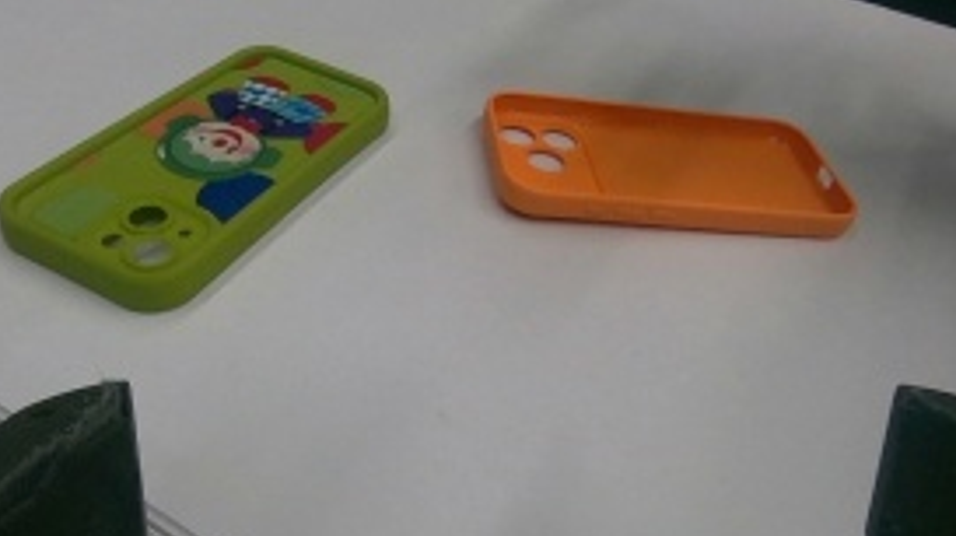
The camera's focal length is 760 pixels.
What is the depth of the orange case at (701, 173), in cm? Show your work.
Actual size ≈ 15.7 cm
Endpoints: (490, 150), (845, 189)
Size in the image = √((845 − 490)² + (189 − 150)²) = 357 px
Distance from the camera = focal length × actual size ÷ size in the image = 760 × 15.7 ÷ 357 = 33.4 cm
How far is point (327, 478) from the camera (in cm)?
20.9
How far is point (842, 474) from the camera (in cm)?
23.5
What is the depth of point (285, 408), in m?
0.223
